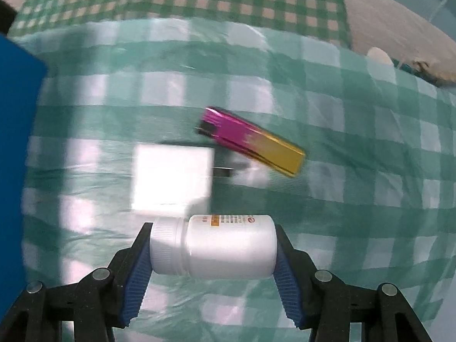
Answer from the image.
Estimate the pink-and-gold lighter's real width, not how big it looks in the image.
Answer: The pink-and-gold lighter: about 2.4 centimeters.
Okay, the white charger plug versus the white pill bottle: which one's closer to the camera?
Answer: Pretty sure it's the white pill bottle.
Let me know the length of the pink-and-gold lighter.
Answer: About 8.2 centimeters, I think.
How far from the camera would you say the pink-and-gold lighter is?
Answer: Roughly 16.7 centimeters from the viewpoint.
